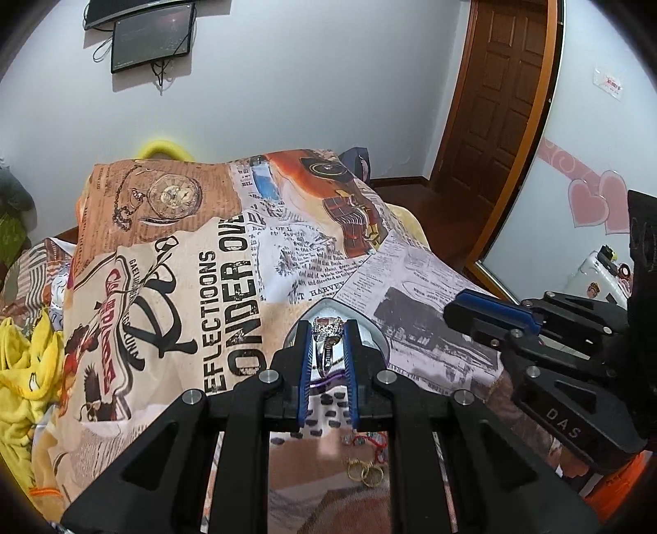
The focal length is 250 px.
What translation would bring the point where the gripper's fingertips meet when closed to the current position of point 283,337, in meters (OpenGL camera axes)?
(-0.050, -0.045, -0.134)

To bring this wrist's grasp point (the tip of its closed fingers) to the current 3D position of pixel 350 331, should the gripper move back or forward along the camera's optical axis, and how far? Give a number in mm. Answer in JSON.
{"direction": "back", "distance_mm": 21}

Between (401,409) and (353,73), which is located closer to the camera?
(401,409)

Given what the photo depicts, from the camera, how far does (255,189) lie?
61.6 cm

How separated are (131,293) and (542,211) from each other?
1.378 metres

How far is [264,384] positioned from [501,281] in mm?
1399

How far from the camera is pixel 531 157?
2.550 feet

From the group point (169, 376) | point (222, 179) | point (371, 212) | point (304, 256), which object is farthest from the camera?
point (222, 179)

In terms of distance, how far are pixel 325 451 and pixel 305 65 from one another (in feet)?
4.986

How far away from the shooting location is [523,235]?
0.935 metres

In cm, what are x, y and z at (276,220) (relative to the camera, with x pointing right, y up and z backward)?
(-9.2, 7.7, -43.3)

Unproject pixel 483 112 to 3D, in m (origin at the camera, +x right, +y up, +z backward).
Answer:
(1.137, 1.125, -1.359)

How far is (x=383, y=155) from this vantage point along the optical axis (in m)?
1.754

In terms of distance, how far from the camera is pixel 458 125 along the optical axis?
1.593 m

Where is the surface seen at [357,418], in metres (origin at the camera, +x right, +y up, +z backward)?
(0.008, -0.046, -0.066)

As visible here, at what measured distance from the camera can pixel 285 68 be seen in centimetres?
101.7

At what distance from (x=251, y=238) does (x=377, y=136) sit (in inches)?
63.17

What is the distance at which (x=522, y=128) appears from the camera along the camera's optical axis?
1131 mm

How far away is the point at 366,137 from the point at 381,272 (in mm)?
1527

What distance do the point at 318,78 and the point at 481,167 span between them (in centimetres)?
131.4

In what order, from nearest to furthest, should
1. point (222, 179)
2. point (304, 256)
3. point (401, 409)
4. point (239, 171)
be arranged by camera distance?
point (401, 409), point (304, 256), point (222, 179), point (239, 171)

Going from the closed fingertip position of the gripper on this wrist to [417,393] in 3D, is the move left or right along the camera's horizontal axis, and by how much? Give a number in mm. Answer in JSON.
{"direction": "right", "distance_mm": 28}

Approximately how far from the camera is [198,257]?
0.303 meters

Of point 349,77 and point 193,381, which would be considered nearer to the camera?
point 193,381

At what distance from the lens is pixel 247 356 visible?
228 millimetres

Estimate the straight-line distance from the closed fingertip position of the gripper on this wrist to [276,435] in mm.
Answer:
121

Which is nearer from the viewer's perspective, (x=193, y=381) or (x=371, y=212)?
(x=193, y=381)
